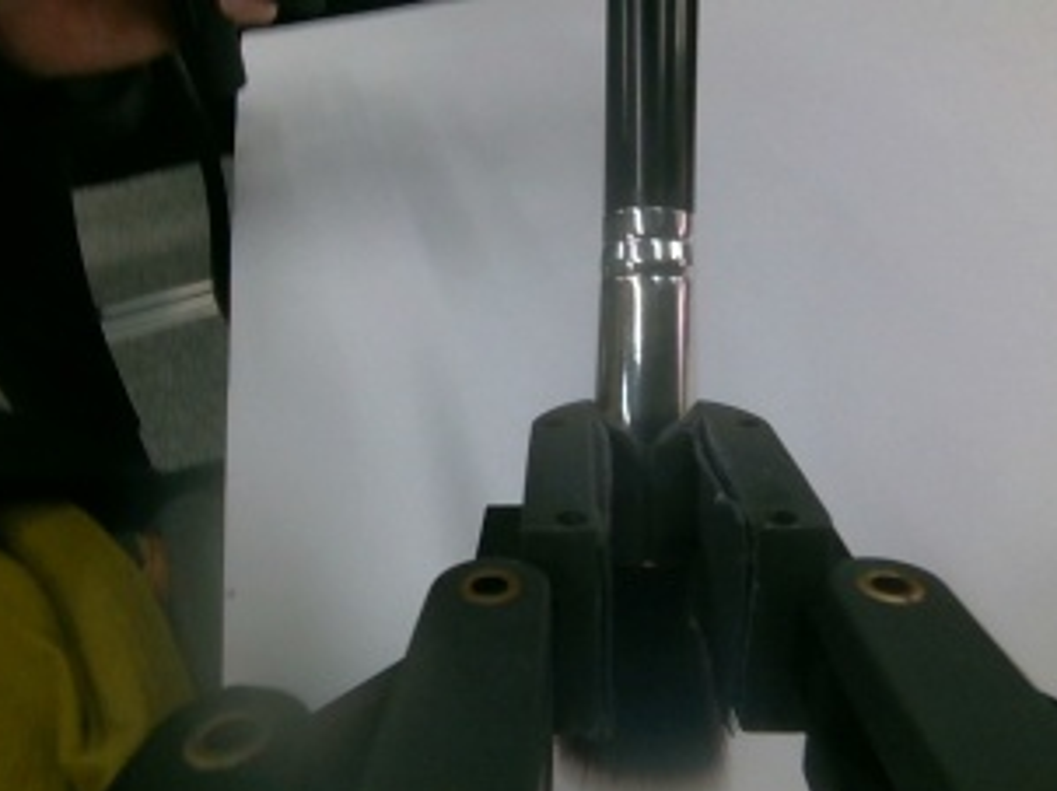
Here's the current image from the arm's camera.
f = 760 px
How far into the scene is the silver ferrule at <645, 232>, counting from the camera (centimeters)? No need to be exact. Roughly 8 cm from the viewpoint.
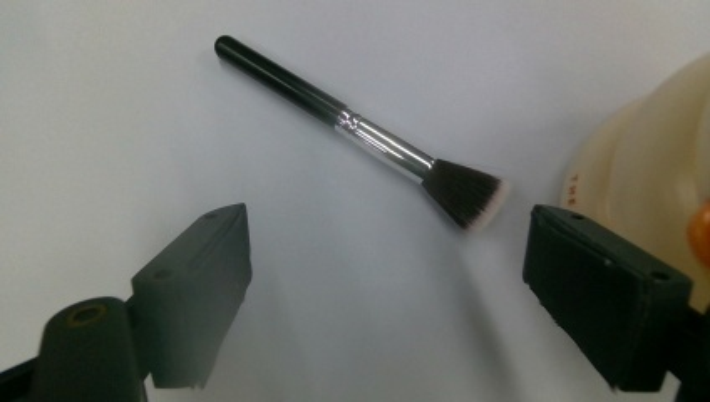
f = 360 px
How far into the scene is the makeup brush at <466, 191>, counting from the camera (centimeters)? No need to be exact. Roughly 14 cm from the viewpoint.
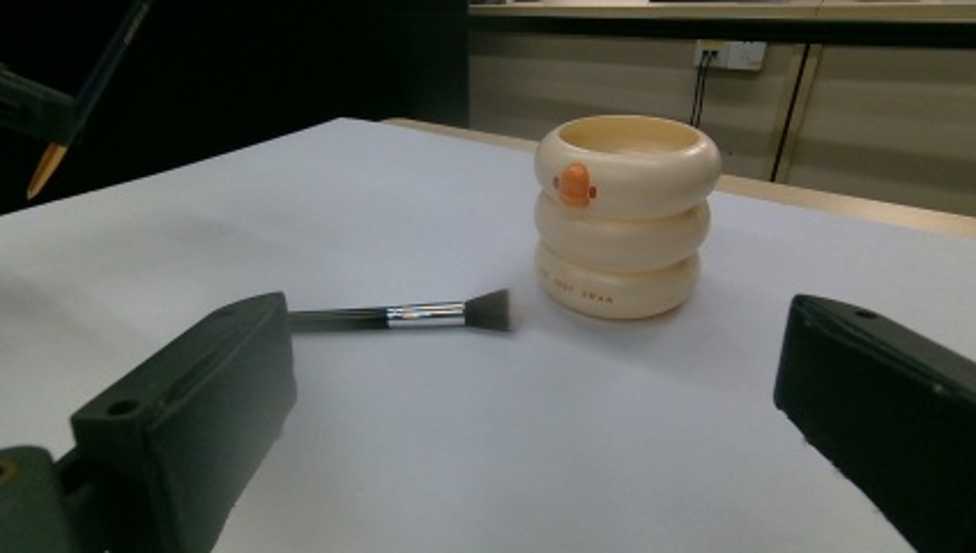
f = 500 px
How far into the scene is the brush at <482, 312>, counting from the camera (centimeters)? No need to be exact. Roughly 29 cm from the viewpoint.
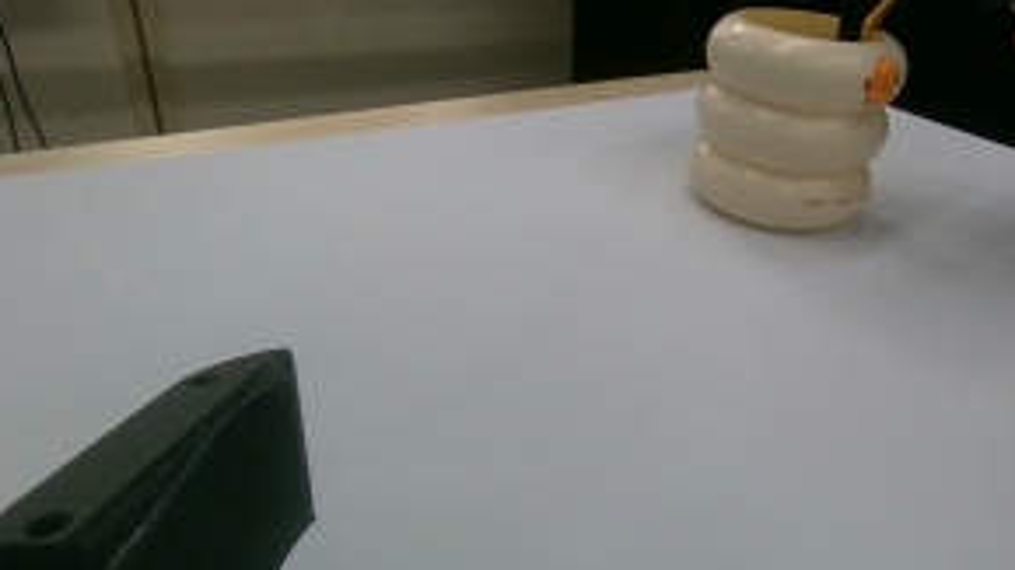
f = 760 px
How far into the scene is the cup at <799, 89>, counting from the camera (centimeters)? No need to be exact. Roughly 36 cm from the viewpoint.
